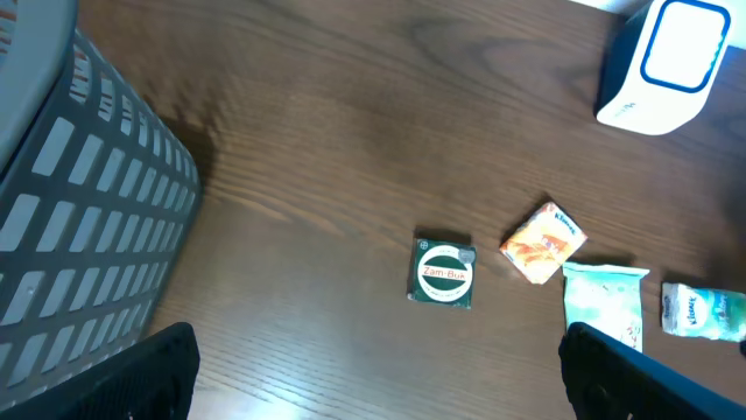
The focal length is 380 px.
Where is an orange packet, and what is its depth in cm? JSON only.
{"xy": [548, 239], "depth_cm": 38.9}
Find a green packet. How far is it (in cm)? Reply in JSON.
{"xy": [703, 310], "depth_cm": 38.1}
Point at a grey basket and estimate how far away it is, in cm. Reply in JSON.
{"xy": [99, 181], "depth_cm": 21.1}
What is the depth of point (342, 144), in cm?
42.2
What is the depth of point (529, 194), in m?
0.427
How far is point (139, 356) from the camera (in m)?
0.077
